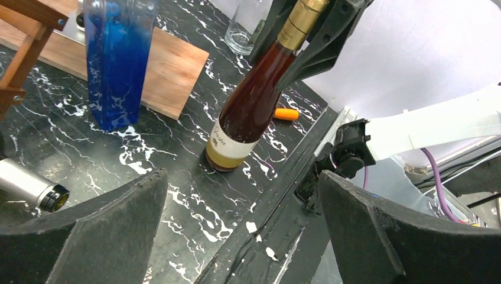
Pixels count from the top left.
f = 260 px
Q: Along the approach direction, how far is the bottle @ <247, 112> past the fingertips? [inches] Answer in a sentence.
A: I'd say 6.8 inches.
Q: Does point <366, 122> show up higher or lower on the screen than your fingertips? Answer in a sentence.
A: Point <366, 122> is higher in the image.
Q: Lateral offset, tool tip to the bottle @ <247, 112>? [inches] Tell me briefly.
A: Roughly 0.2 inches to the right.
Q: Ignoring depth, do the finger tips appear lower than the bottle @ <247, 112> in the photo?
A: Yes.
